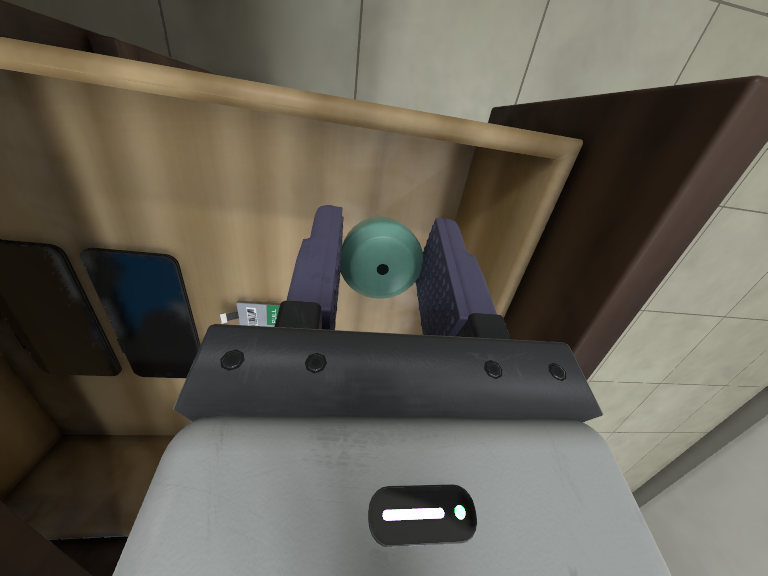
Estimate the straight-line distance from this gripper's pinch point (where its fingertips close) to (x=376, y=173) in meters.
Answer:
0.11

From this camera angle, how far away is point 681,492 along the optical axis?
173.3 cm

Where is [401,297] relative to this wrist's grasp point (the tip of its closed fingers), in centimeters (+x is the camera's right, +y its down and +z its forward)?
(1.8, 3.0, 14.4)

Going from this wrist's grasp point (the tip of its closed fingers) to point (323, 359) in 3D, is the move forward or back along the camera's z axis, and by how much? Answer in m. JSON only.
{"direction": "back", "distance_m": 0.067}

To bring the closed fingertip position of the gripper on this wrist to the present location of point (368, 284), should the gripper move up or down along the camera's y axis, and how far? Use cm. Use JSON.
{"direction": "down", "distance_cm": 1.9}

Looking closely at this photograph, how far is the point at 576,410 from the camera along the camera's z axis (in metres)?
0.06

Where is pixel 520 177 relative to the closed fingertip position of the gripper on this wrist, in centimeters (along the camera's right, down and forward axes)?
(7.5, -4.0, 2.0)

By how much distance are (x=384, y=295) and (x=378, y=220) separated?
3.6 cm

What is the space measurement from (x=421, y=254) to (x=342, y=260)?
0.04 meters

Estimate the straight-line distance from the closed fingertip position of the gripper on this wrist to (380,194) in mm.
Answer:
106

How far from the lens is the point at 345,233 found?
0.23m

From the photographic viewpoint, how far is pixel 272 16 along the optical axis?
1.828ft

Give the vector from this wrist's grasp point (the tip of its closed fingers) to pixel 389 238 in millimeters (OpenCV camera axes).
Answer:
(3, -1, -11)

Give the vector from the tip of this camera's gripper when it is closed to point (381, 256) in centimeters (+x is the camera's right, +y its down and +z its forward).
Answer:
(-0.1, 0.6, -0.8)

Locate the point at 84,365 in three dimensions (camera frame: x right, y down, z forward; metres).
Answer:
(-0.307, 0.079, 0.279)

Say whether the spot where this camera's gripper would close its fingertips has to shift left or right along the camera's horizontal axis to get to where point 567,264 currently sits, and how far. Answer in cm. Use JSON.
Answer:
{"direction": "right", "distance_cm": 8.6}

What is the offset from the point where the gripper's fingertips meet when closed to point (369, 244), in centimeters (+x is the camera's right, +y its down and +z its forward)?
(-0.6, 0.1, -1.0)

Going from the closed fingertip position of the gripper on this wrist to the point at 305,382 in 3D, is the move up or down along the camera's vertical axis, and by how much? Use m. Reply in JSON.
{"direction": "down", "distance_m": 0.041}

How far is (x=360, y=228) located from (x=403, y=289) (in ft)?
0.12

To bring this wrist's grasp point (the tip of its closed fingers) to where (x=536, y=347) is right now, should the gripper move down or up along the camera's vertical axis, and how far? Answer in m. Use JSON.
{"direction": "down", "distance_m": 0.037}
